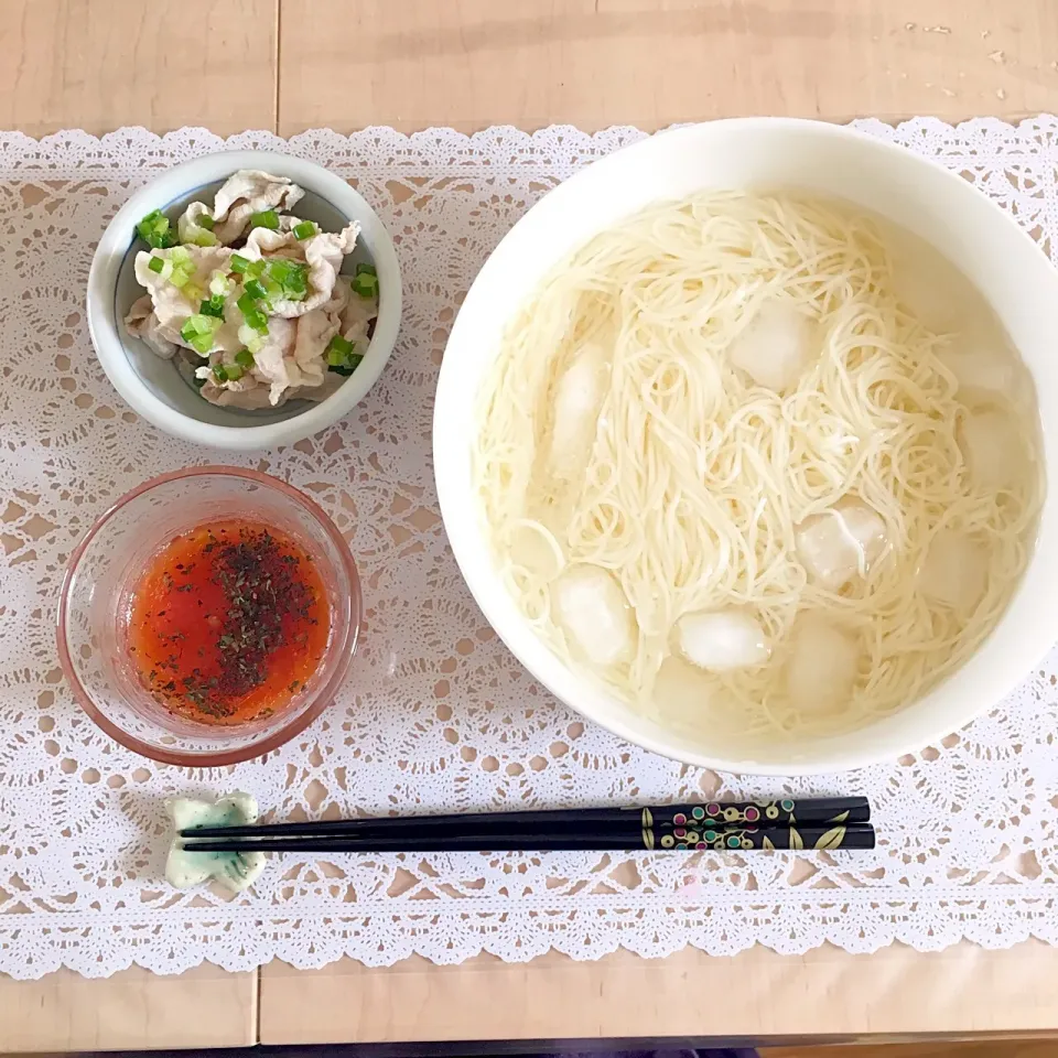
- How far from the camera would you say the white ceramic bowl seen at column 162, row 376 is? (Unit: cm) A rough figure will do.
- Maybe 47 centimetres.
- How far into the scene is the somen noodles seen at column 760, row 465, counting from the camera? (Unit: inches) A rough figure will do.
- It's 18 inches away.
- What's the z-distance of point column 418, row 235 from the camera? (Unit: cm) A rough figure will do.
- It's roughly 50 centimetres from the lens.
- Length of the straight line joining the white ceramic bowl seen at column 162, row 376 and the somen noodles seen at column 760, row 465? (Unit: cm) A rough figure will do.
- 19 centimetres or so.
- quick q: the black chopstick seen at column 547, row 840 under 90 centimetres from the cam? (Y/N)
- Y
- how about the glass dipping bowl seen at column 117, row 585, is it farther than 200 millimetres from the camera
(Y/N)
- Y
